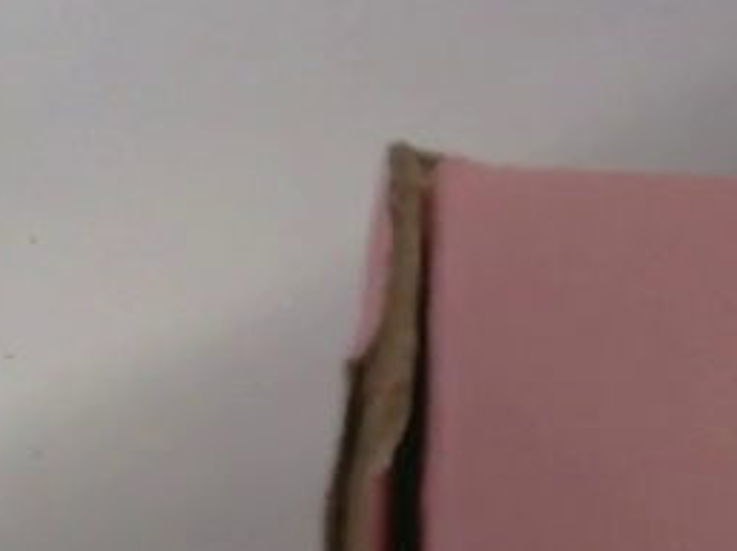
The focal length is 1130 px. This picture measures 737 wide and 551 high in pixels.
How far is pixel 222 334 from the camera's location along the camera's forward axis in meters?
0.19

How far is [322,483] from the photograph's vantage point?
0.17 m

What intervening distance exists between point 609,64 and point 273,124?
0.255ft

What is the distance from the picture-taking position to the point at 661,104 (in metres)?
0.25

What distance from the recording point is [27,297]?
0.20 m

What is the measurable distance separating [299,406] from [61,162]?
3.35 inches

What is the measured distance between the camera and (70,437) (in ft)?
0.58

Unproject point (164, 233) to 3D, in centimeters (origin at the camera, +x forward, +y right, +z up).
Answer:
(21.4, -3.8, 0.7)

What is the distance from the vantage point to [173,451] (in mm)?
173

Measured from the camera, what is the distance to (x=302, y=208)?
8.68 inches

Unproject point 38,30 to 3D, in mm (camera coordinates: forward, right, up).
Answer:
(273, -78, 57)

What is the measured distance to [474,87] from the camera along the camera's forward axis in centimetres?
25.3

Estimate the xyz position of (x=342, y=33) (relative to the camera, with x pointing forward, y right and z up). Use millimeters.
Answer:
(271, -6, 56)

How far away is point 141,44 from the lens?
0.877ft
